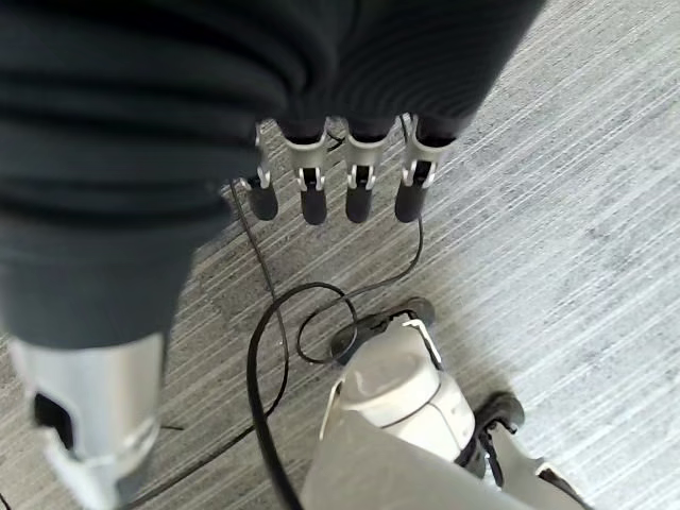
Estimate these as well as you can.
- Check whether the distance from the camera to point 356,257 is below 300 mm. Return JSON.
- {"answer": false}
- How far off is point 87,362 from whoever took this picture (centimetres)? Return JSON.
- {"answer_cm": 6.3}
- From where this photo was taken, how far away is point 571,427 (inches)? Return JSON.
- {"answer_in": 23.0}
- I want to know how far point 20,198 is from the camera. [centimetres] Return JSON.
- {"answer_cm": 4.8}
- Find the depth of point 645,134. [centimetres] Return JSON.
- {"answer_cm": 55.1}
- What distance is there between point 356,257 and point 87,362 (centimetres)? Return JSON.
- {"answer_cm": 51.8}
